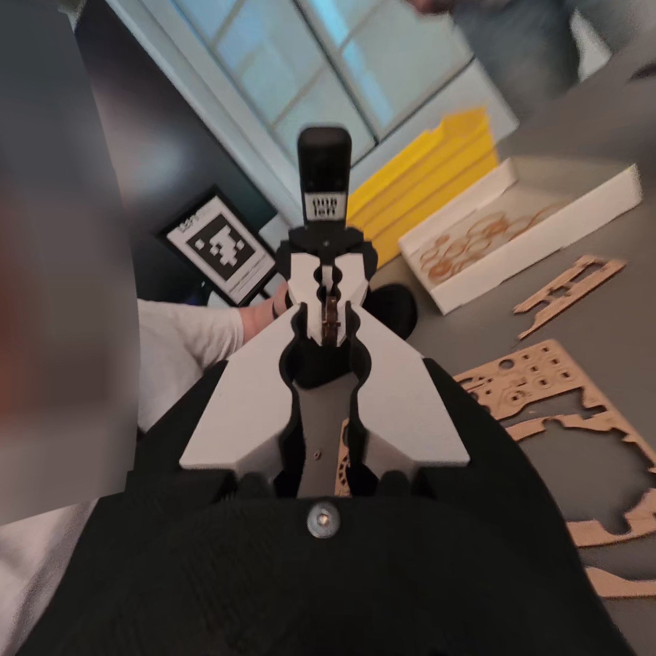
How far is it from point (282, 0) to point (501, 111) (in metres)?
1.84

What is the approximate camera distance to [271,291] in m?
1.47

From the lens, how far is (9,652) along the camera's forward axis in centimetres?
21.4

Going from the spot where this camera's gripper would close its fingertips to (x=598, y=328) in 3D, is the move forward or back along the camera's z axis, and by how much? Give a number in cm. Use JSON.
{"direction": "forward", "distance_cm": 2.4}

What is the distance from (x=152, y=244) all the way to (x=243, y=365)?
1.80m

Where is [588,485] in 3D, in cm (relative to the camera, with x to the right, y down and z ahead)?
(12.3, 7.4, 13.0)

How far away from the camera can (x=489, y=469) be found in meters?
0.06

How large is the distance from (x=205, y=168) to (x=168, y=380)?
127.8 centimetres

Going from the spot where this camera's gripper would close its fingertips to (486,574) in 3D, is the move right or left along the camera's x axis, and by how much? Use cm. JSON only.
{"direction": "right", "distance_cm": 2.7}

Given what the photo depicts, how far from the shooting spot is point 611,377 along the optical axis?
15.4 cm

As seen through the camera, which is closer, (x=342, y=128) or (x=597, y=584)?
(x=597, y=584)

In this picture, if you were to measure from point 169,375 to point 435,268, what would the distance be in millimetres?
386

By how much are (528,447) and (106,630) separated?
0.19m

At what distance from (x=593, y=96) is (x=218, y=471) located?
653 millimetres

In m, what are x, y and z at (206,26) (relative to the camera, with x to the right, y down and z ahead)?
(-0.960, -2.383, 2.175)

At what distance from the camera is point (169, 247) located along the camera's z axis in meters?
0.76

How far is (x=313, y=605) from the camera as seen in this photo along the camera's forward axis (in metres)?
0.04

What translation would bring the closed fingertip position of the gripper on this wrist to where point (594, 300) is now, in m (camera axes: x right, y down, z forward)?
(0.187, -0.006, 0.038)

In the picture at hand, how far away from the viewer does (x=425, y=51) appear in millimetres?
2108

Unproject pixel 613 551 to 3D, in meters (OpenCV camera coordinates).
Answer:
(0.116, 0.091, 0.112)

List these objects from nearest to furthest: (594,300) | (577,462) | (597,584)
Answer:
1. (597,584)
2. (577,462)
3. (594,300)

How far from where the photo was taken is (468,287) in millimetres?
265

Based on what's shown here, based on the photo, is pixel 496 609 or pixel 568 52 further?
pixel 568 52

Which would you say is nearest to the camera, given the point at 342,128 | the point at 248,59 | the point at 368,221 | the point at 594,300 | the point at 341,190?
the point at 594,300

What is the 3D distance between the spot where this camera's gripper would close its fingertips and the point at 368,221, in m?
0.33

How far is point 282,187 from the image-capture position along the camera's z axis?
8.751ft

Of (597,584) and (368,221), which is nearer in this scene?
(597,584)
